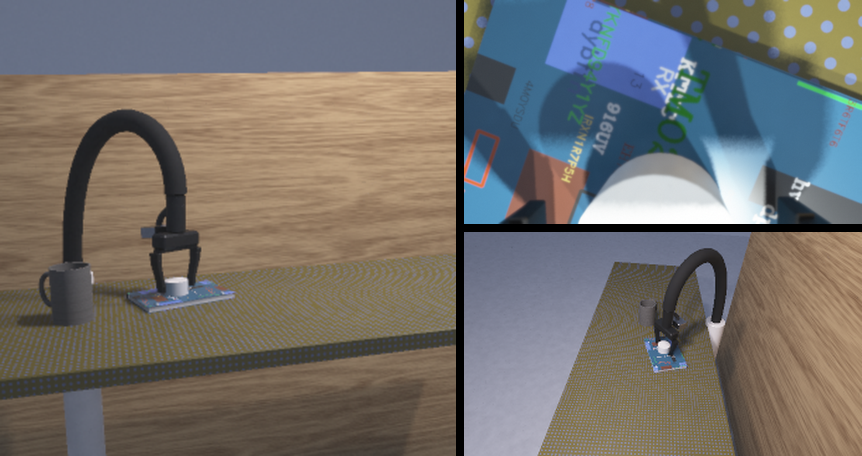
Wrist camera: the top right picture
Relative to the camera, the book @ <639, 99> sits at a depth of 4 in.
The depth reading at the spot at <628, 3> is 5 in.
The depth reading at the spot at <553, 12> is 4 in.
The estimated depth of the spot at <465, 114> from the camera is 4 in.
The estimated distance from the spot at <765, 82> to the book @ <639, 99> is 2 in.
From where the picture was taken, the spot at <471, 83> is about 4 in away.
